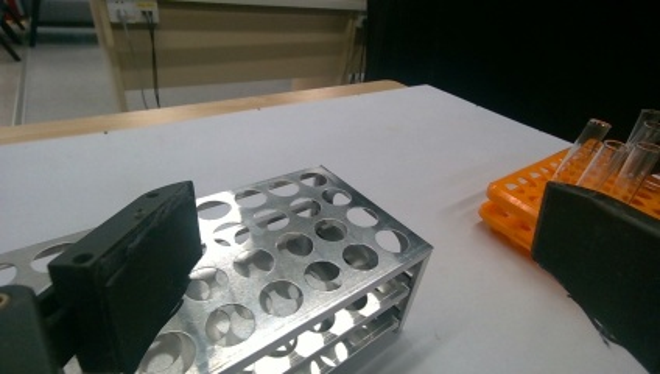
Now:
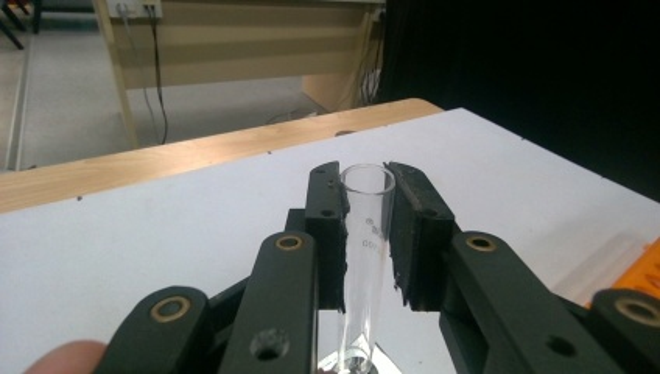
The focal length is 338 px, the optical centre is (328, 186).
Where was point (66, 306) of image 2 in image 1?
[106, 189]
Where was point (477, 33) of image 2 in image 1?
[450, 33]
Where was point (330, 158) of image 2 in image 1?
[309, 113]
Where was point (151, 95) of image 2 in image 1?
[148, 96]
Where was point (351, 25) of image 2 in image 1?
[336, 31]
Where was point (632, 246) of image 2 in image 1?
hidden
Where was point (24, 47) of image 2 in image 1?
[21, 59]
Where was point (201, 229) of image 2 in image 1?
[204, 152]
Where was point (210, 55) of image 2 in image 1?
[204, 58]
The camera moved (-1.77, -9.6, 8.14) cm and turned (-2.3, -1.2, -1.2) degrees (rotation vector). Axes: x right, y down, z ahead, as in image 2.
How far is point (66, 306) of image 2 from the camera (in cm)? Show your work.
Same point in image 1: (106, 189)
Lens distortion: small
Without the rotation = (106, 189) rotated by (2.3, 1.2, 1.2) degrees = (116, 171)
Disparity in y = 171 − 306 = -135 px
Pixels from centre = 171 − 186 = -15 px
Depth = (focal length × move down − pixels from centre × move ahead) / disparity = (338 × (-9.6) − (-15) × 8.14) / (-135) = (-3244.8 − (-122.1)) / (-135) = -3122.7 / (-135) = 23.1 cm
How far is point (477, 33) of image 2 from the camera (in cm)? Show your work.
Same point in image 1: (450, 33)
Lens distortion: small
Without the rotation = (450, 33) rotated by (2.3, 1.2, 1.2) degrees = (464, 18)
Disparity in y = 18 − 33 = -15 px
Pixels from centre = 18 − 186 = -168 px
Depth = (focal length × move down − pixels from centre × move ahead) / disparity = (338 × (-9.6) − (-168) × 8.14) / (-15) = (-3244.8 − (-1367.52)) / (-15) = -1877.28 / (-15) = 125.2 cm
